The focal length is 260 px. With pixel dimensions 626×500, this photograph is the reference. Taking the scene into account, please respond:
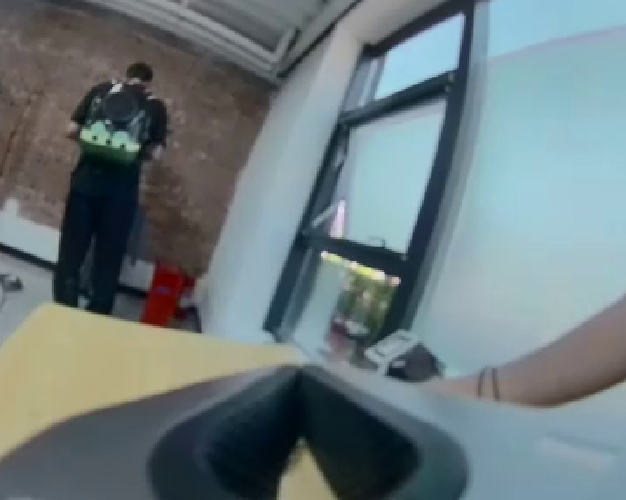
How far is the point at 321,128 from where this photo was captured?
169.9 cm

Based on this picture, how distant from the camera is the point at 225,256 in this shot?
6.912 feet

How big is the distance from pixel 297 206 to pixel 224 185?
4.062 ft

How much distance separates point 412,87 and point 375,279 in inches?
39.63

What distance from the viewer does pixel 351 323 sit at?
143.2cm

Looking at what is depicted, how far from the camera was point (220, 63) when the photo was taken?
7.528 feet

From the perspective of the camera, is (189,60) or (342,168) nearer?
(342,168)

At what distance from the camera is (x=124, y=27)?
1.73m

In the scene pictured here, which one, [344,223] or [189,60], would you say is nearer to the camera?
[344,223]

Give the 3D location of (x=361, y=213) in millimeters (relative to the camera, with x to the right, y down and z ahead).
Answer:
(280, -208, 1480)

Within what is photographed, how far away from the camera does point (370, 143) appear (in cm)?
156.3

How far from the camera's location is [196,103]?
7.440ft

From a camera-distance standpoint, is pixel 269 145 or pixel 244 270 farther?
pixel 269 145

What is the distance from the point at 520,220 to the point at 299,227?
126.4cm

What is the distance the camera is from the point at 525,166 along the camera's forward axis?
0.73 meters

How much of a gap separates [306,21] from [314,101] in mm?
1132

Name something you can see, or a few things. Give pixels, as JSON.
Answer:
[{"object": "pale wooden table", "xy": [32, 375]}]

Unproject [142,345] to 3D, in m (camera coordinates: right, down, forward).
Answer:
(-0.328, 0.191, 0.439)
